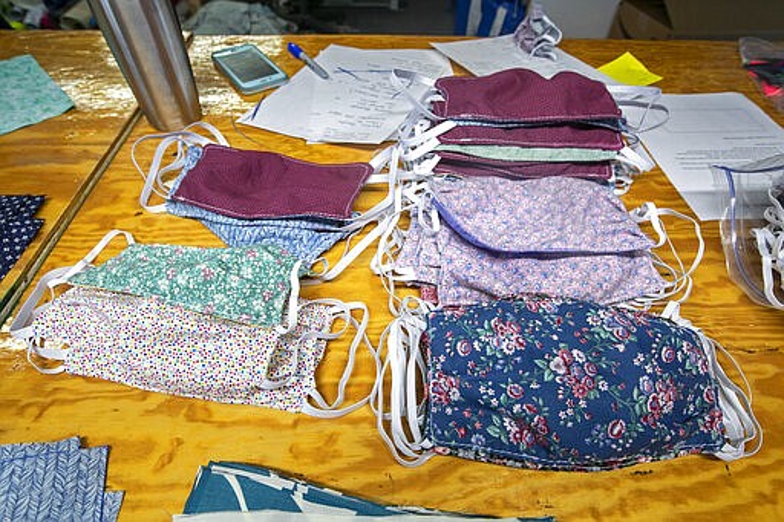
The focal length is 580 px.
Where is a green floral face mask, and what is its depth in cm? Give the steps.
Location: (205, 280)
Opposite edges: (77, 274), (297, 287)
Apparent span = sqrt((297 - 77)^2 + (287 - 274)^2) = 220 px
Real span ≈ 16.3 cm
Depth = focal length * real span / apparent span = 580 * 16.3 / 220 = 43.0 cm
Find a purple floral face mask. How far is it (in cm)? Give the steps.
Location: (538, 215)
Opposite edges: (434, 202), (653, 242)
Apparent span = sqrt((653 - 434)^2 + (242 - 202)^2) = 223 px
Real span ≈ 18.3 cm
Depth = focal length * real span / apparent span = 580 * 18.3 / 223 = 47.6 cm
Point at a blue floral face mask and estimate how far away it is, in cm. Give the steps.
Location: (570, 388)
Opposite edges: (392, 378), (748, 403)
Apparent span = sqrt((748 - 392)^2 + (403 - 378)^2) = 357 px
Real span ≈ 23.1 cm
Depth = focal length * real span / apparent span = 580 * 23.1 / 357 = 37.5 cm
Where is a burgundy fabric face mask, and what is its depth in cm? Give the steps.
Location: (270, 185)
Opposite edges: (182, 181), (360, 189)
Apparent span = sqrt((360 - 182)^2 + (189 - 181)^2) = 178 px
Real span ≈ 16.0 cm
Depth = focal length * real span / apparent span = 580 * 16.0 / 178 = 52.1 cm
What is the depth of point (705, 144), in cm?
61.4
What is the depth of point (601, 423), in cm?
36.6
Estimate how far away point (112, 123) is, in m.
0.631
